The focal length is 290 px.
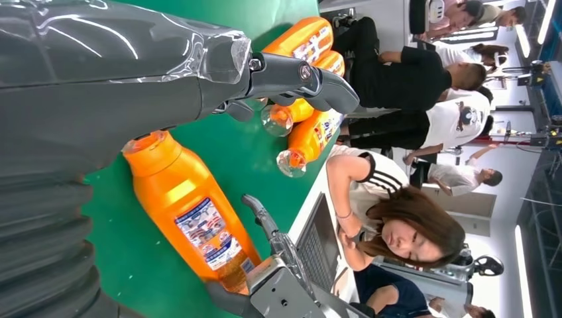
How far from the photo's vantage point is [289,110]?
1.734 ft

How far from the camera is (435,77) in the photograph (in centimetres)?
171.6
